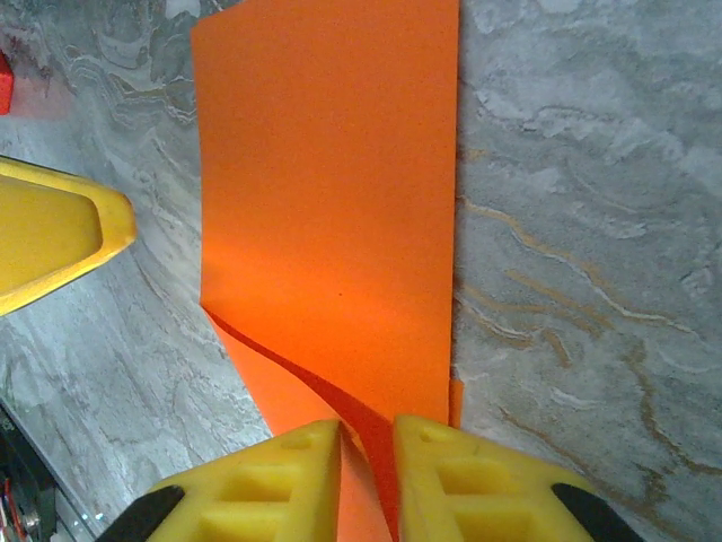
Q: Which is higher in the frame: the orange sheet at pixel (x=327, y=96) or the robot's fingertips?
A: In the frame, the orange sheet at pixel (x=327, y=96) appears higher than the robot's fingertips.
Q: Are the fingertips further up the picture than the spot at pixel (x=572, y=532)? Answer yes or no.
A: Yes.
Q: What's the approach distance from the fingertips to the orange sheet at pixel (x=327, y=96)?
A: It's 57 millimeters.
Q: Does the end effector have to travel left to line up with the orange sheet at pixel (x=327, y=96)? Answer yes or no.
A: yes
